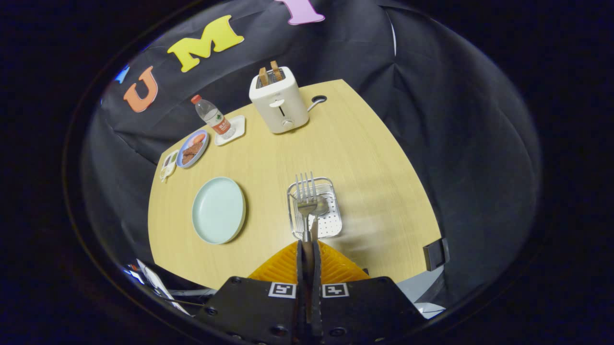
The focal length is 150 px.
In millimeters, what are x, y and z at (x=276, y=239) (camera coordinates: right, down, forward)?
(-77, 164, 308)

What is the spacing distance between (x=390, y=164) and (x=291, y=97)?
0.31 m

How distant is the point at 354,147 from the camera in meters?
0.39

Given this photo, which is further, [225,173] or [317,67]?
[317,67]

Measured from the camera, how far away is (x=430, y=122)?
1.830 feet

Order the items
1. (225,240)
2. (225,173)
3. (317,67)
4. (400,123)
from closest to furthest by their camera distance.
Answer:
1. (225,240)
2. (225,173)
3. (317,67)
4. (400,123)

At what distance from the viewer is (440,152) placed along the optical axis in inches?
23.15

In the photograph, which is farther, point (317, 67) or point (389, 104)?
point (389, 104)

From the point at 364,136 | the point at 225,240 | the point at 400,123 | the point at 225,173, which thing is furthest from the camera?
the point at 400,123

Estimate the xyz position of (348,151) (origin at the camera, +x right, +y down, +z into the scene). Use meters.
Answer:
(0.097, -0.072, 0.389)

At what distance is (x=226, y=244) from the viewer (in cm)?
31.8

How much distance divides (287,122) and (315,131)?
90mm

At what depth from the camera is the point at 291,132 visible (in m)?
0.46

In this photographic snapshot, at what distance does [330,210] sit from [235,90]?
77.6 centimetres

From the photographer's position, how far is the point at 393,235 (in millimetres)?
261

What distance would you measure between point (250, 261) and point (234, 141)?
45.3 cm

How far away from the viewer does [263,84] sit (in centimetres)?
34.3

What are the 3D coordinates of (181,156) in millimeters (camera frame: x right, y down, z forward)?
(-600, -97, 517)

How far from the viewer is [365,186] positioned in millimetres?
334

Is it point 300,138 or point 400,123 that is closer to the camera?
point 300,138

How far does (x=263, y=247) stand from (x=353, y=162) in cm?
31.7

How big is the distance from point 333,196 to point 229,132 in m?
0.46

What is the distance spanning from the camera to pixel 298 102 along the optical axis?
367 millimetres
